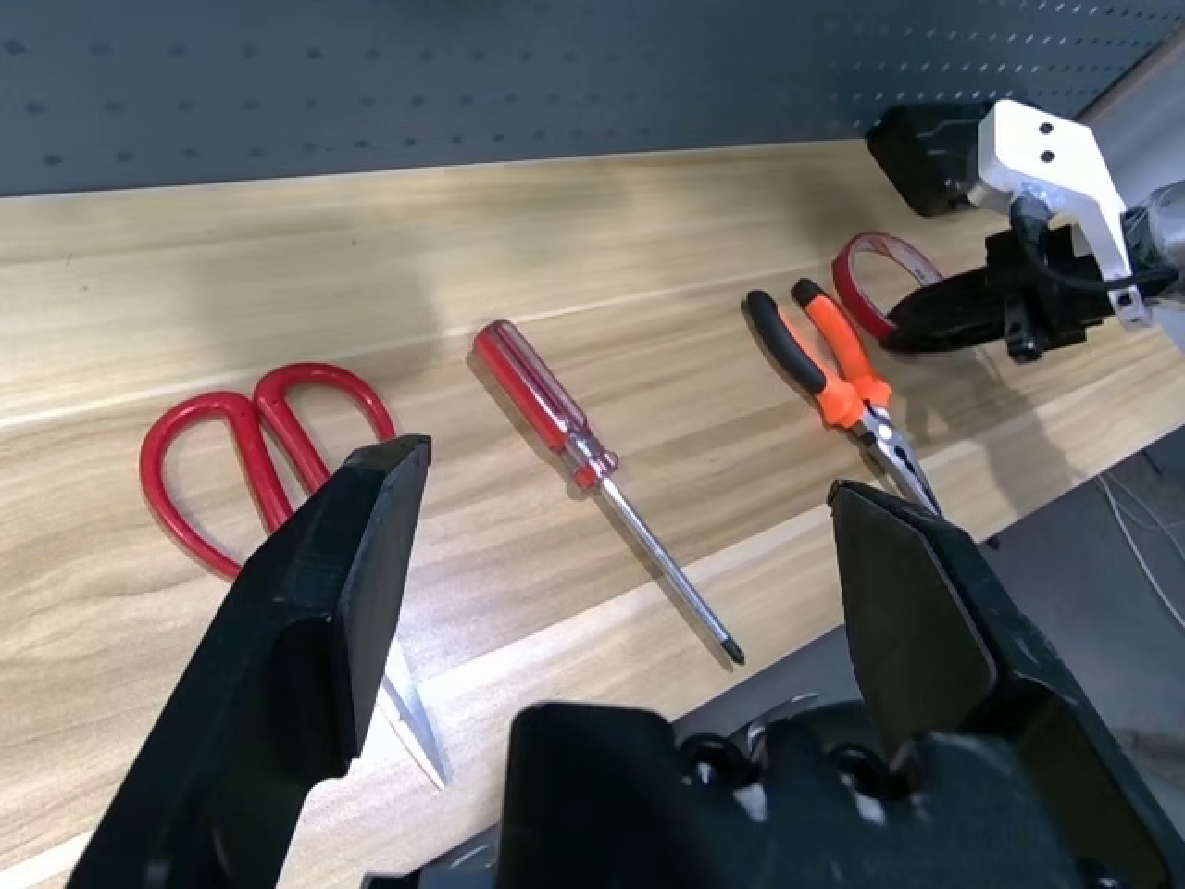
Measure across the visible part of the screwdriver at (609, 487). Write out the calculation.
Actual size ~ 18.1 cm
Endpoints: (485, 326), (744, 662)
Apparent size = sqrt((744 - 485)**2 + (662 - 326)**2) = 424 px
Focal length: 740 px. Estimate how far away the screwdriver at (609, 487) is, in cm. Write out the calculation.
Distance from the camera = focal length * actual size / apparent size = 740 * 18.1 / 424 = 31.6 cm
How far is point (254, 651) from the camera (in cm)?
7.5
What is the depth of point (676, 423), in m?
0.344
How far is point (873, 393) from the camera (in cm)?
39.5
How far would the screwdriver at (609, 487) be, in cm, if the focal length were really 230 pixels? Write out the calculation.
Distance from the camera = focal length * actual size / apparent size = 230 * 18.1 / 424 = 9.8 cm
